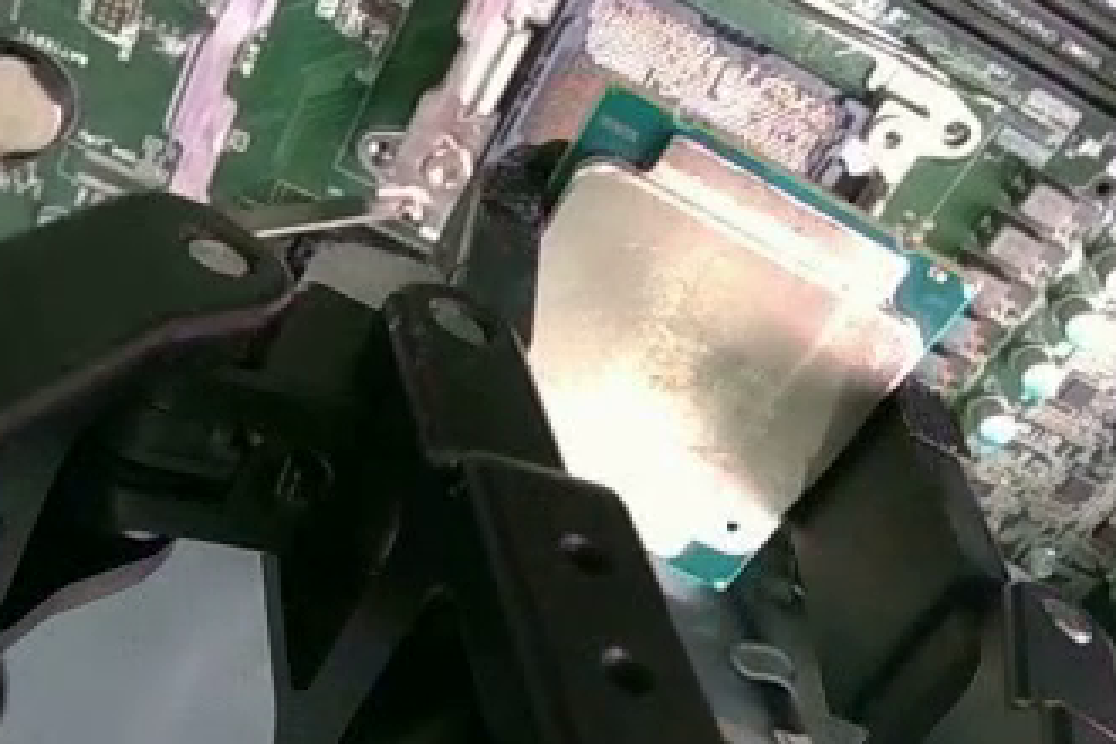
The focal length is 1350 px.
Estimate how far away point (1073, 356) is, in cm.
28.1
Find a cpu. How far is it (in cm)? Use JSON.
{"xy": [708, 333], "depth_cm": 14.7}
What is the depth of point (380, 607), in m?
0.098
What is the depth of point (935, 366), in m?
0.278
